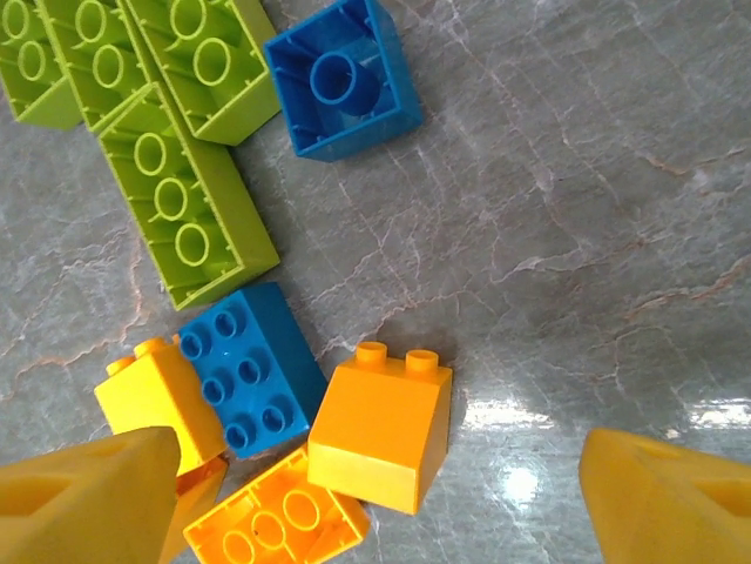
the orange sloped brick at <383, 429>, width
(in centimetres)

Looks like 3.8 cm.

What's the depth to the orange sloped brick at <383, 429> (centimetres)?

It's roughly 11.9 cm from the lens.

Guess how far the blue studded brick at <248, 364> is from the lens. (in centimetres)

14.2 cm or so.

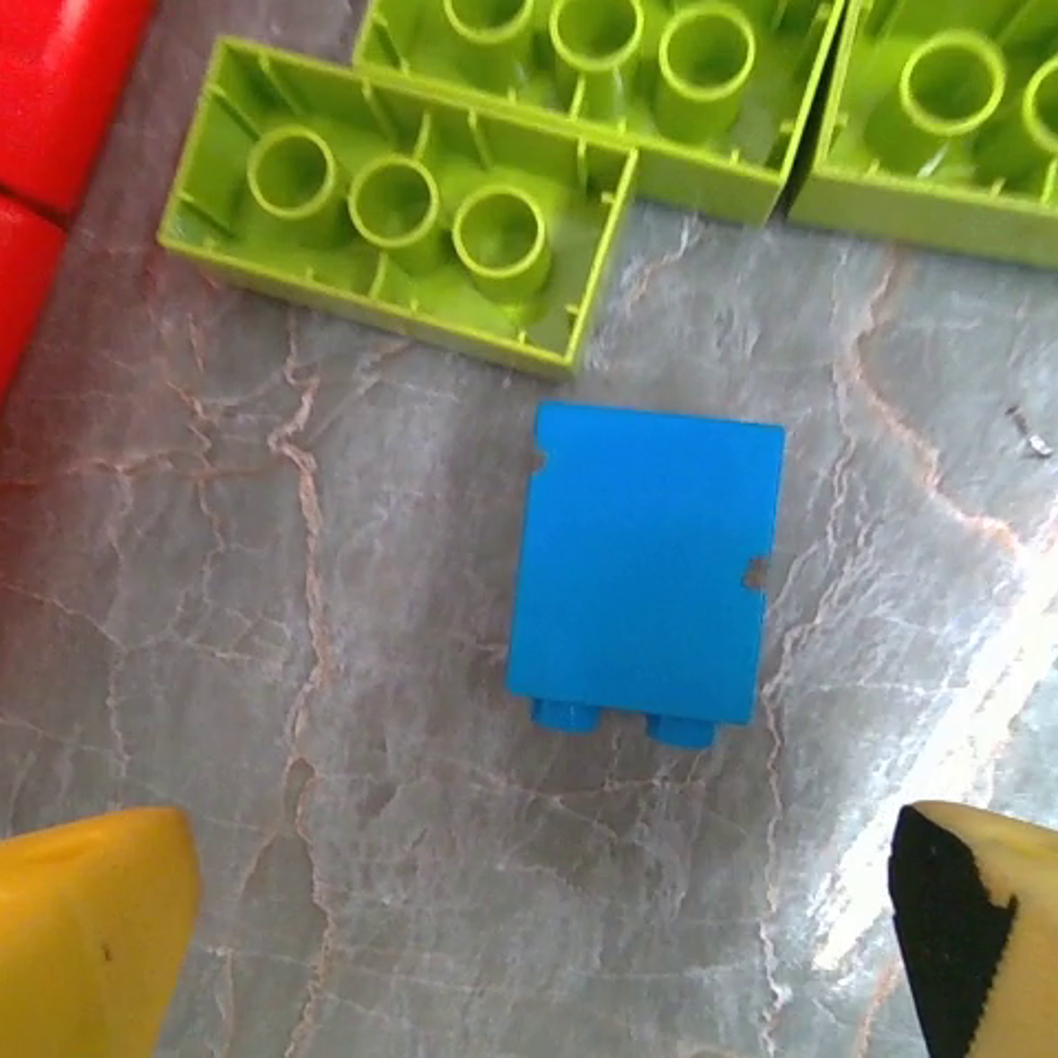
the blue brick, width
(in centimetres)

Looks like 3.1 cm.

What's the depth to the blue brick (centimetres)?

It's roughly 11.1 cm from the lens.

